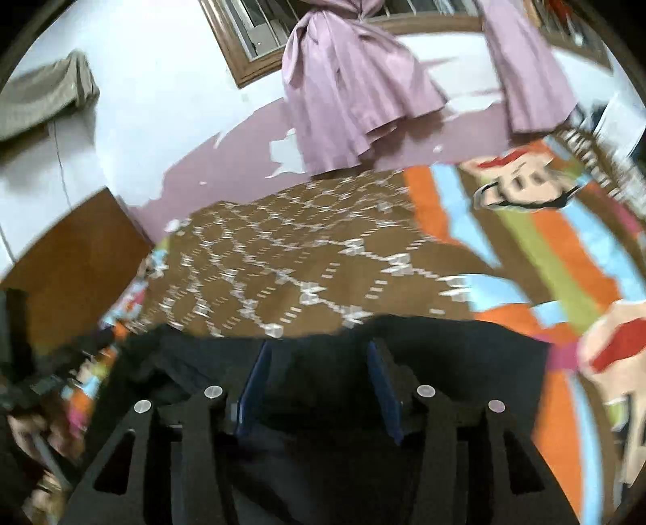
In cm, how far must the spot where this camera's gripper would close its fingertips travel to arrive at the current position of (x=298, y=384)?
5.8

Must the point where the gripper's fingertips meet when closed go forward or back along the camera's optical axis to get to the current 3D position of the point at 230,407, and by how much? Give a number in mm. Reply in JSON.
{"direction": "back", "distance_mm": 60}

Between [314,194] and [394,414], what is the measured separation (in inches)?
26.20

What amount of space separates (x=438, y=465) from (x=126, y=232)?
140.2 cm

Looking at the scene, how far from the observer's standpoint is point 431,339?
160 mm

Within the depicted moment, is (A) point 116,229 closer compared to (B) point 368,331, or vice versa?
(B) point 368,331

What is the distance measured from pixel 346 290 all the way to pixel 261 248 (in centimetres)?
34.7

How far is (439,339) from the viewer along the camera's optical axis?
157mm

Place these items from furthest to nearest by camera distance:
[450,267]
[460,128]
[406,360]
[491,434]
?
[460,128], [450,267], [406,360], [491,434]

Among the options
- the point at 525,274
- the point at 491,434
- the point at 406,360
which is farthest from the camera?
the point at 525,274

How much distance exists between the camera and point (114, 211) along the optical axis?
0.90 meters

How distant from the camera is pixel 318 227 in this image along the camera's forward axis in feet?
1.66

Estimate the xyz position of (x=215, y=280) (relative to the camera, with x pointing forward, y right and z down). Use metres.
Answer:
(0.446, -0.198, -0.003)

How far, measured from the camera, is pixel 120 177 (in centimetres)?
89.5

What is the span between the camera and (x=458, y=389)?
0.12 m

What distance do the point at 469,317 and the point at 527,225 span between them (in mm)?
344

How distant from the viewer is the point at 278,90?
25.14 inches

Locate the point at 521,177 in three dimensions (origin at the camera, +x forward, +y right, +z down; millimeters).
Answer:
(421, 502, -260)

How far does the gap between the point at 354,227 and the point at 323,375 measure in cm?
23.0

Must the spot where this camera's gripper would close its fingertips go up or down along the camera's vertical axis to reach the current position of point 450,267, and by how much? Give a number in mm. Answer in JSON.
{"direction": "up", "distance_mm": 51}

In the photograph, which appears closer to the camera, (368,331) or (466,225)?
(368,331)

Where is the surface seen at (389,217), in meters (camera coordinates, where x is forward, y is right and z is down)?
(0.355, 0.106, -0.097)

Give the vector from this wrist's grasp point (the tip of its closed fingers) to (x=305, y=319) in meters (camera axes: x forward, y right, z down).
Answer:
(0.148, -0.016, 0.006)

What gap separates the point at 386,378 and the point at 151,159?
124.2 cm

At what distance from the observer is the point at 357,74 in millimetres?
508

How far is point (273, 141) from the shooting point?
0.77m

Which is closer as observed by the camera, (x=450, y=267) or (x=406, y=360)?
(x=406, y=360)
